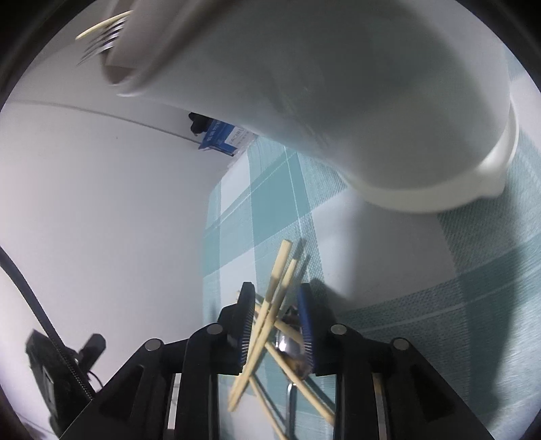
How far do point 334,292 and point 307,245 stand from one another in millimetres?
39

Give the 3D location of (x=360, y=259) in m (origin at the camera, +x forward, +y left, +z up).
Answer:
(0.107, -0.046, -0.013)

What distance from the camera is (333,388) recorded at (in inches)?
3.81

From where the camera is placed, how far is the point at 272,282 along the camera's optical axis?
0.492 feet

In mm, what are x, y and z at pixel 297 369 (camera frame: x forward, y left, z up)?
(119, -13, -90)

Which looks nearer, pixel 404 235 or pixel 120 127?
pixel 404 235

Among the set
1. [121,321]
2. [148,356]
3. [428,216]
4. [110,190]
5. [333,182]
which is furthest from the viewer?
[110,190]

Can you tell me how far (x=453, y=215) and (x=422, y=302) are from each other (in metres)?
0.043

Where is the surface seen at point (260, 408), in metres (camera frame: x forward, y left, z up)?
(0.137, 0.014, -0.152)

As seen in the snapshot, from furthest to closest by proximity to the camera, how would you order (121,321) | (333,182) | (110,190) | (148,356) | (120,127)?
(120,127) > (110,190) > (121,321) > (333,182) > (148,356)

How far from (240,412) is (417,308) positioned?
0.200 m

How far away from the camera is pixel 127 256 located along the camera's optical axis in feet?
2.431

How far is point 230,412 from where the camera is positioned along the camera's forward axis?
17.1 centimetres

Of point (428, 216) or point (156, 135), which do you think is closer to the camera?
point (428, 216)

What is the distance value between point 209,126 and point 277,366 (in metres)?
1.226

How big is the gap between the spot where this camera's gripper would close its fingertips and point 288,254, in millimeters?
34

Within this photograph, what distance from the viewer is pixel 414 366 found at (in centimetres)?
5.2

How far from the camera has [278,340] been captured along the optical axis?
0.457 ft

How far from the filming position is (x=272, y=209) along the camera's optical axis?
0.183m

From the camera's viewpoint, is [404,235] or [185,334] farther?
[185,334]

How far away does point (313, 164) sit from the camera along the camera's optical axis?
0.153 metres

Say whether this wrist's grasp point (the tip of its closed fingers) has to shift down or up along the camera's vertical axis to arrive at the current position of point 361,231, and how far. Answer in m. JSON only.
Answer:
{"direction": "up", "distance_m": 0.039}

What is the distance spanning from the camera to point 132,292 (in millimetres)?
708

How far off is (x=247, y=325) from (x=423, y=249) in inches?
3.49

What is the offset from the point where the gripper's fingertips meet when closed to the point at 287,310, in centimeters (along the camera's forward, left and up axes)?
(1.2, -0.6, -1.7)

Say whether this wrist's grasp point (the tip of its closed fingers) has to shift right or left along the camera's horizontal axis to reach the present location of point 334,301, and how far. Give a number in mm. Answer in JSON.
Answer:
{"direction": "right", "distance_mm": 32}

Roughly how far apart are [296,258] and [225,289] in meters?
0.114
